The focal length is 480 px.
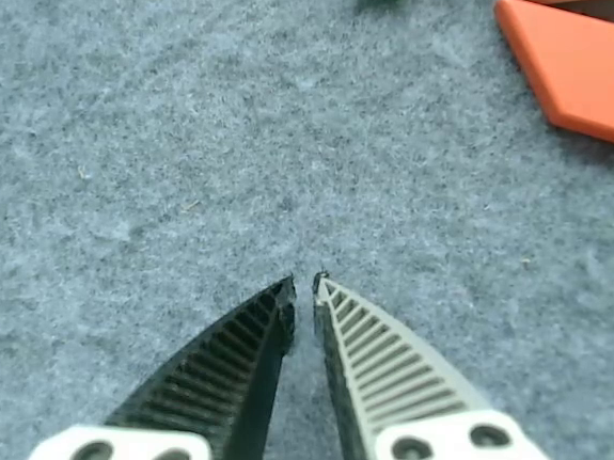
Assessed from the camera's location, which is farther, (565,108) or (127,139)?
(127,139)

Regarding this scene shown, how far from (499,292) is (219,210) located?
78 mm

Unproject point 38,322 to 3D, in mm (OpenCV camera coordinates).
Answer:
(-81, 28, 149)

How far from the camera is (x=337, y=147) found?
13.1 cm

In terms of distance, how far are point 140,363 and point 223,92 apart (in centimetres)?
8.2

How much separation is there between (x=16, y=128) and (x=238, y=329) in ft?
0.342

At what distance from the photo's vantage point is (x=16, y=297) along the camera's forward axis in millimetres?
151

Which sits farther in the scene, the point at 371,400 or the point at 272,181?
the point at 272,181

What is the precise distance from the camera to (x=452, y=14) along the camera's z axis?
4.98 inches

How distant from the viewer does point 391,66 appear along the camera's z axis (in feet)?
0.424

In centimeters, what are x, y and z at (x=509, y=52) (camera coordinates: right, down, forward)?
(5.2, -4.6, 12.3)

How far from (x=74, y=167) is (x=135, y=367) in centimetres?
6.3

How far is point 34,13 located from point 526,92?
150 millimetres

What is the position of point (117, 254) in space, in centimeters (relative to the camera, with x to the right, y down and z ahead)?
(-5.6, 0.7, 14.4)

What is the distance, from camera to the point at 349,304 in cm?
11.2

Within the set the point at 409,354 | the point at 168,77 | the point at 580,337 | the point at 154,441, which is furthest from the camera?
the point at 168,77

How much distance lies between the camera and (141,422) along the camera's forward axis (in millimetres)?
83

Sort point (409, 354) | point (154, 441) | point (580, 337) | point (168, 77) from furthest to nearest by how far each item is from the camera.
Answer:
point (168, 77), point (580, 337), point (409, 354), point (154, 441)

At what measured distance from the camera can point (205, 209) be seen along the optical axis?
0.455 ft

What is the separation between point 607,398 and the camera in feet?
0.383

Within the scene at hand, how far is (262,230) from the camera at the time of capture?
13.5 centimetres

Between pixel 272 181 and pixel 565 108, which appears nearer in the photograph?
pixel 565 108
